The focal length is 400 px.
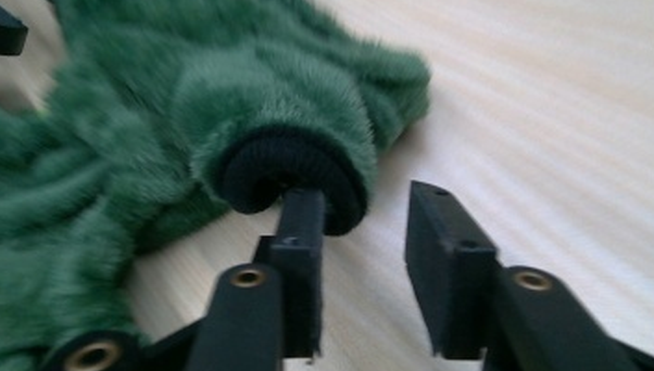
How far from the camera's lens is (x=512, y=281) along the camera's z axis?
2.73 inches

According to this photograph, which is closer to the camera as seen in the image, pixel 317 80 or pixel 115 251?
pixel 317 80

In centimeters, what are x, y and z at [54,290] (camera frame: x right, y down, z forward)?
(-9.0, 3.5, 13.2)

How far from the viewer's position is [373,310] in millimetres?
141

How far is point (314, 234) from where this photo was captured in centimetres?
7.7

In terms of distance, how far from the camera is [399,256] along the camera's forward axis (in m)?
0.148

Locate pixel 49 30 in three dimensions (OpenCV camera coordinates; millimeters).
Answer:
(-172, -96, 246)

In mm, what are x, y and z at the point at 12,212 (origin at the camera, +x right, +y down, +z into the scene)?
(-124, 11, 157)

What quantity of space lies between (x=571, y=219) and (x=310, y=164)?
0.344 ft

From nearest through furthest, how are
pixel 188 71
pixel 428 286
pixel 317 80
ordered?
1. pixel 428 286
2. pixel 317 80
3. pixel 188 71

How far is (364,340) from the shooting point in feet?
0.448

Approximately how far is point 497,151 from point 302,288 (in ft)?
0.393

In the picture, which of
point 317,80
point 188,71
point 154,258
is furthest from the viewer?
point 154,258

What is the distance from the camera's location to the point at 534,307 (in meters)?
0.063

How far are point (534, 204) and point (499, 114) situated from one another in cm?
4.3

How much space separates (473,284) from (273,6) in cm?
14.7

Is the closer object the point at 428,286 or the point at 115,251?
the point at 428,286

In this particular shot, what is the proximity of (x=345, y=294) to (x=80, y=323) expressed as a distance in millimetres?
87

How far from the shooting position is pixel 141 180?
0.152 meters

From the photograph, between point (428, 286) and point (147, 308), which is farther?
point (147, 308)

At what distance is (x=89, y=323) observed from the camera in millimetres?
129

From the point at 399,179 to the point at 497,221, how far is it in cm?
4.0

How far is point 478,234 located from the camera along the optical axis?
0.077 meters
